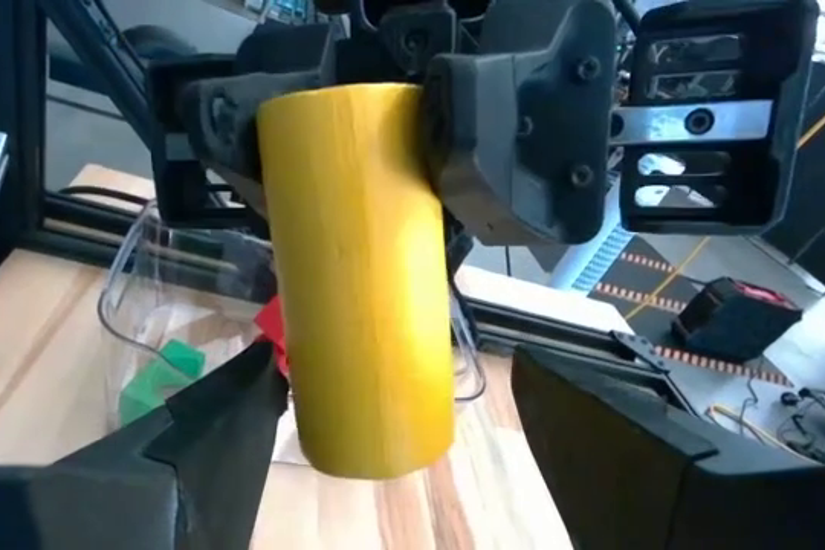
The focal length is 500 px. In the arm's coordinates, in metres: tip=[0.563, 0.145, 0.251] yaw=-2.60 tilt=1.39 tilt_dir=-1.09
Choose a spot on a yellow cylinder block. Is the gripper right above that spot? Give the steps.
Yellow cylinder block: at (362, 262)
Spot straight below the gripper: (403, 362)
Offset right in the picture: about -0.020 m
Offset up in the picture: about -0.016 m, after correcting for the viewing angle (in raw pixels, the point is above the landing spot)
Picture right, in the arm's axes = (cos(yaw), sin(yaw)) = (cos(-2.60), sin(-2.60)) = (-0.857, -0.516)
Picture up, in the arm's axes = (-sin(yaw), cos(yaw)) = (0.516, -0.857)
Move = offset right * picture right + offset up * picture up = -0.020 * (-0.857, -0.516) + (-0.016) * (0.516, -0.857) = (0.009, 0.024) m
Target = tip + move = (0.563, 0.145) + (0.009, 0.024) = (0.572, 0.169) m
Distance to move = sqrt(0.009^2 + 0.024^2) = 0.026 m
Lined up (within 0.02 m)? 0.026 >= 0.02, so no
